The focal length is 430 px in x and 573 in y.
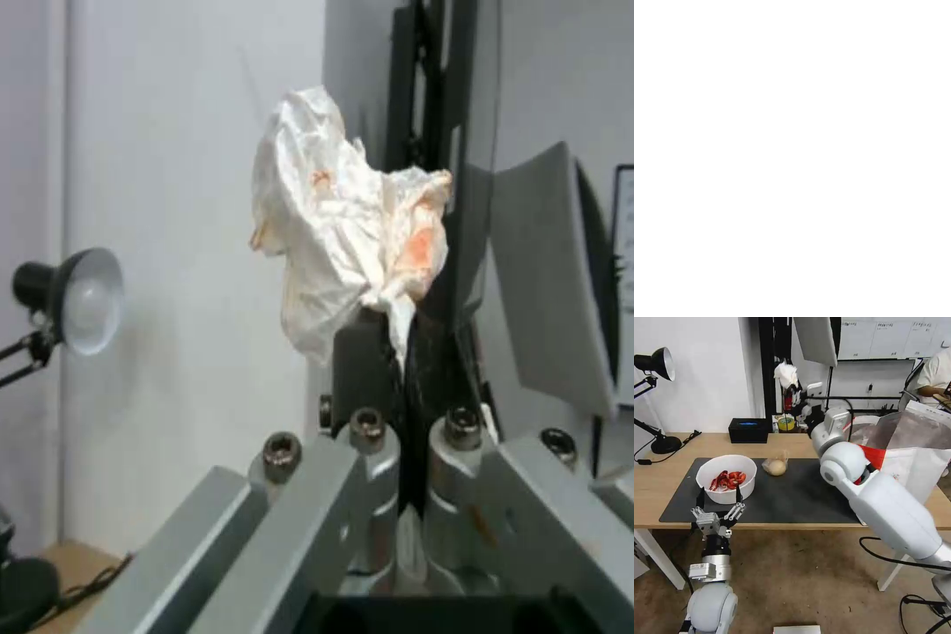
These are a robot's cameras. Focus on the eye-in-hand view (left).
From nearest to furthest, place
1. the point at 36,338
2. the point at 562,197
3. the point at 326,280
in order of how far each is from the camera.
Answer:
the point at 326,280
the point at 36,338
the point at 562,197

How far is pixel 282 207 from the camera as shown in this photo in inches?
5.21

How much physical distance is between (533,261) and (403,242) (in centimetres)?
156.5

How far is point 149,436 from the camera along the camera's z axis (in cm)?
82.3

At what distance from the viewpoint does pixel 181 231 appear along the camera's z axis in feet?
2.55

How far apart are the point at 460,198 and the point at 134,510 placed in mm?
729

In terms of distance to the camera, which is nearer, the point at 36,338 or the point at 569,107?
the point at 36,338

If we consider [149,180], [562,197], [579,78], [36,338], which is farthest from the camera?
[579,78]

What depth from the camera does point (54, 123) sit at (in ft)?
2.77

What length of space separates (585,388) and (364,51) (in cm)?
119.4

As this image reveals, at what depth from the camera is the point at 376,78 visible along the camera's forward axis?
2.806 feet

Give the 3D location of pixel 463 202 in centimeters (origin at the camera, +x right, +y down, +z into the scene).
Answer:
(18.7, -10.9, 53.1)

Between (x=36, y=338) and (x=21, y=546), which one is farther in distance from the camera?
(x=21, y=546)

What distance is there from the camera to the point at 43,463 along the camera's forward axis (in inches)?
34.68

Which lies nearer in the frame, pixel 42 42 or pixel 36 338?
pixel 36 338

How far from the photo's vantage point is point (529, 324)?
1608 mm

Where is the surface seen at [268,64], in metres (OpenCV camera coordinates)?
(-0.076, -0.305, 0.697)

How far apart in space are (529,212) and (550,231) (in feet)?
0.33

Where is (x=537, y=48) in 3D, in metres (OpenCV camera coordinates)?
(1.294, -1.181, 2.409)

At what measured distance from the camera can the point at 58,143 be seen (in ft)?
2.77

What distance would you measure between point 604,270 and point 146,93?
58.04 inches

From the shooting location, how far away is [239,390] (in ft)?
2.43

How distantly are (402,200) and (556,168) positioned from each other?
1401mm
